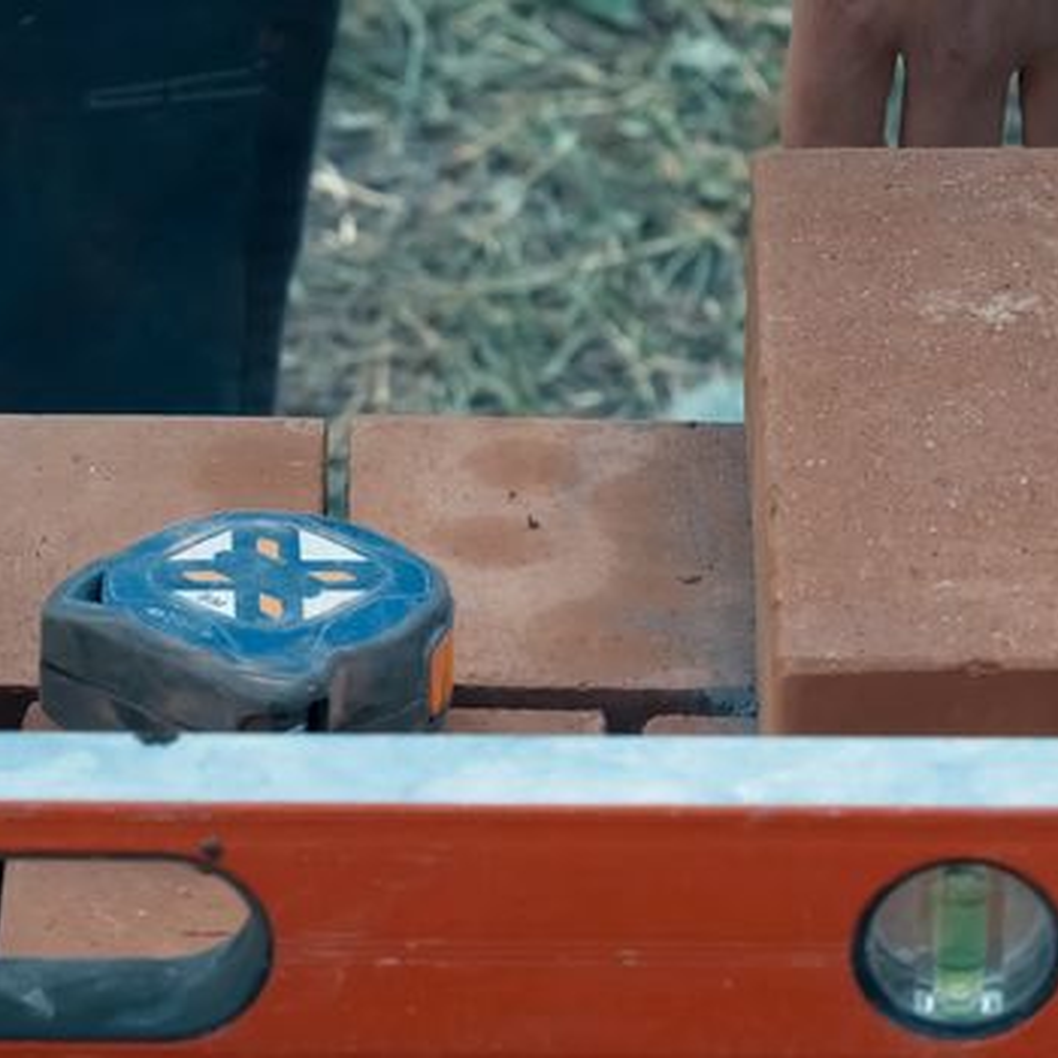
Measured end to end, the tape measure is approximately 81 mm.
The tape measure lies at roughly 1009 mm from the camera.
